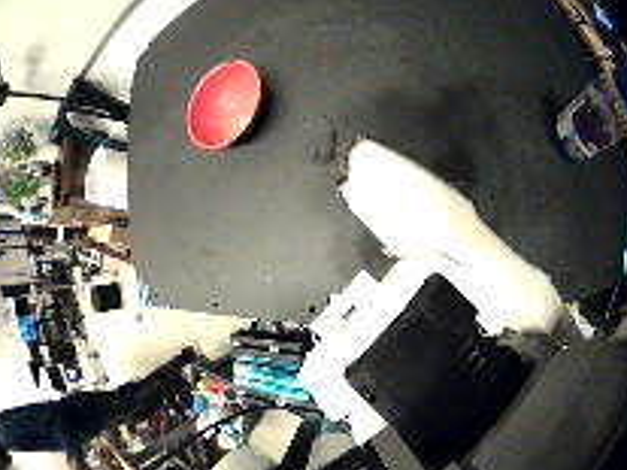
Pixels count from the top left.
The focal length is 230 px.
- Need the closer of the red bowl at (222, 107) and pixel (155, 332) to the camera.
- the red bowl at (222, 107)
- What's the camera depth reading for pixel (289, 371)? Measure in centimetres.
- 47.9 centimeters
- Report the depth value at pixel (262, 316). Measure in centimetres.
- 38.3 centimeters
- From this vantage point, how far off is pixel (328, 231)? Measure in centimetres.
- 34.4 centimeters
- Where along the depth axis is pixel (410, 131), counting from the camera? Measure in centimetres.
- 30.2 centimeters
- Pixel (219, 404) vs pixel (125, 231): is the first one farther from the camera? True or false?
- false
- Compute the norm of the vector from pixel (410, 131) to the red bowl at (222, 107). Measure in centimetres.
- 34.1 centimeters
